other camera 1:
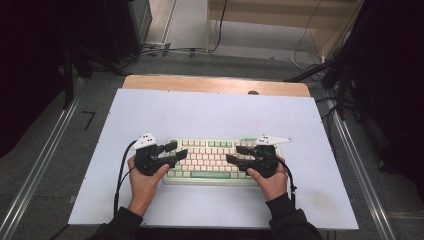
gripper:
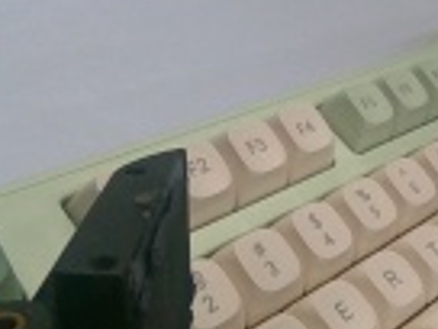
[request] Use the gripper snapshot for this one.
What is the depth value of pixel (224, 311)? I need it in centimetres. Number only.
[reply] 14.2
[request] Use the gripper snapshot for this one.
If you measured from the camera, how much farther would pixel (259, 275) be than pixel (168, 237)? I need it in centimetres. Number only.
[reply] 5.9
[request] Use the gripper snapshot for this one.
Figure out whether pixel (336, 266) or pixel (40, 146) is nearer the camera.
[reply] pixel (336, 266)
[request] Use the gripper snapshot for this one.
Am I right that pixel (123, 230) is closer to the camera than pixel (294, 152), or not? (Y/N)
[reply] Y
